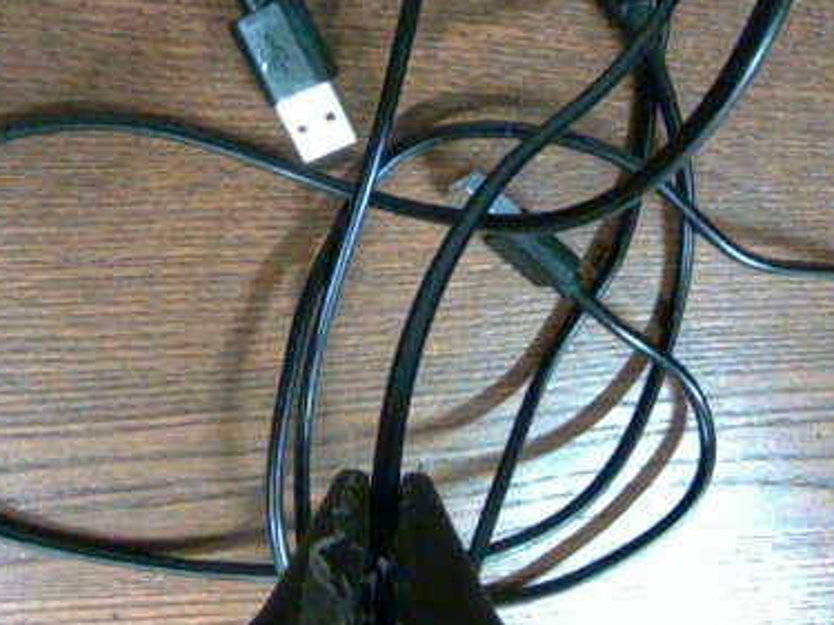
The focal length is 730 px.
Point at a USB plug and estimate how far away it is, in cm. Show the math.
Pixel: (276, 30)
Edges: (257, 83), (325, 49)
Size in pixels = √((325 − 257)² + (83 − 49)²) = 76 px
True size ≈ 1.4 cm
Depth = focal length × true size ÷ size in pixels = 730 × 1.4 ÷ 76 = 13.4 cm
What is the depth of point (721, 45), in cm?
15.7
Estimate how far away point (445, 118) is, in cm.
14.9
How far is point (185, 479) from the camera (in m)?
0.15
